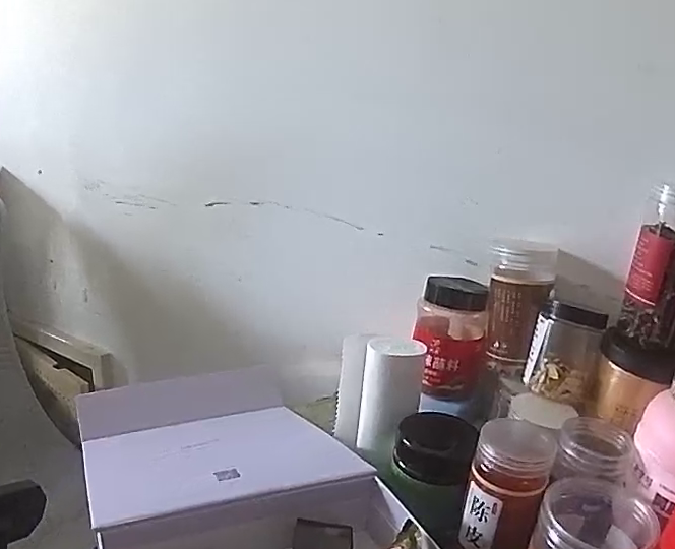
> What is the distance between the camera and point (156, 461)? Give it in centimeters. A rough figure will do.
Somewhere near 53cm.
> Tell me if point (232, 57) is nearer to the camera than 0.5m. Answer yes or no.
No
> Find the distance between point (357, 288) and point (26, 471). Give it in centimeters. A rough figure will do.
It comes to 67cm.
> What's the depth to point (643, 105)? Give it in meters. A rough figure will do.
Estimated at 0.50m.
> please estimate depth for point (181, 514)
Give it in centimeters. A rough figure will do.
It's about 42cm away.
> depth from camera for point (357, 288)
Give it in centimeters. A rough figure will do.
71cm.
